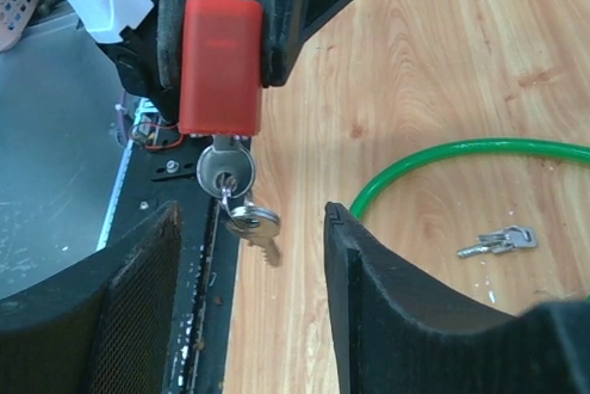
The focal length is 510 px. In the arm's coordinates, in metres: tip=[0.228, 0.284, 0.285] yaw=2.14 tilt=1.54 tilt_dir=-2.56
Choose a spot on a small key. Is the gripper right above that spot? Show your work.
Small key: at (516, 238)
Where the gripper would land: (254, 213)
Gap right in the image ≈ 0.104 m
Gap up in the image ≈ 0.108 m (measured in the arm's xy plane; from this camera angle, the point appears below the landing spot)
Image right, in the arm's axes = (cos(yaw), sin(yaw)) = (cos(2.14), sin(2.14)) = (-0.539, 0.842)
Image up, in the arm's axes = (-sin(yaw), cos(yaw)) = (-0.842, -0.539)
Move = gap right · image right + gap up · image up = 0.104 · (-0.539, 0.842) + 0.108 · (-0.842, -0.539) = (-0.147, 0.029) m
New position = tip + move = (0.228, 0.284) + (-0.147, 0.029) = (0.081, 0.313) m
Length of the move = √((-0.147)² + 0.029²) = 0.150 m
Lined up (within 0.02 m)? 0.150 ≥ 0.02, so no
